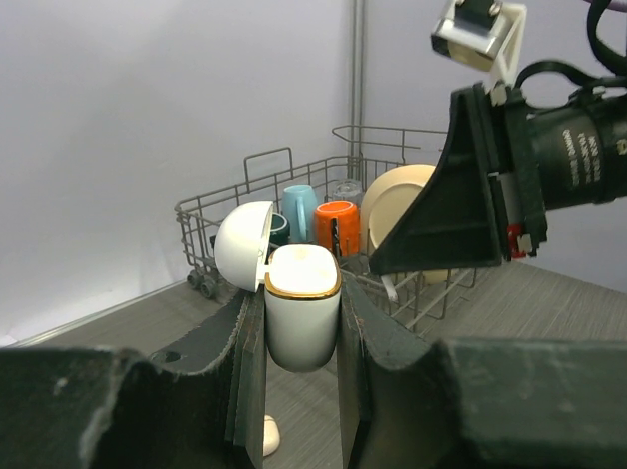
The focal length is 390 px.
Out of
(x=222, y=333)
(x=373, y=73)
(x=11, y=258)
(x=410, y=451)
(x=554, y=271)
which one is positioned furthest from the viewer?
(x=373, y=73)

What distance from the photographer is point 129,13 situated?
59.4cm

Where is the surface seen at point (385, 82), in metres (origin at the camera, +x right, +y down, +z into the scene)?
(0.169, -0.360, 0.928)

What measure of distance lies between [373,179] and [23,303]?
0.777 metres

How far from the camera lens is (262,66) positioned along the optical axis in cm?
78.4

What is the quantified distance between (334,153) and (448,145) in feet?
2.620

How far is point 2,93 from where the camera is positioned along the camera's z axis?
51.5 cm

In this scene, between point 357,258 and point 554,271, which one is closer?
point 357,258

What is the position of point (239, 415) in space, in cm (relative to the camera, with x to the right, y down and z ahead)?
(-1.4, 3.5, 7.5)

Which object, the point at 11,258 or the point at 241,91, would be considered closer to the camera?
the point at 11,258

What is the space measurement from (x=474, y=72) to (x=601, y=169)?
675 millimetres

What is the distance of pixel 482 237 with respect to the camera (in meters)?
0.225

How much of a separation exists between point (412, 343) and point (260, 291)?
0.178 feet

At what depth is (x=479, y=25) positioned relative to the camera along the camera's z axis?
0.719 feet

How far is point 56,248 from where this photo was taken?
61.1cm

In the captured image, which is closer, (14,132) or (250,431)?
(250,431)

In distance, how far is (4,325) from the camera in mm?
591

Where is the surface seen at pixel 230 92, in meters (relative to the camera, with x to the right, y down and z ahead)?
(-0.159, -0.273, 0.751)

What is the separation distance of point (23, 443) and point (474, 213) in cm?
22.8

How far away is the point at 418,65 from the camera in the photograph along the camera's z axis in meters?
0.860

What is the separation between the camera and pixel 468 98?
0.682ft

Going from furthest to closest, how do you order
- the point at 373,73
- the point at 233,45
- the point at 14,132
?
the point at 373,73
the point at 233,45
the point at 14,132

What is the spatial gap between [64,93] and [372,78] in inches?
25.91
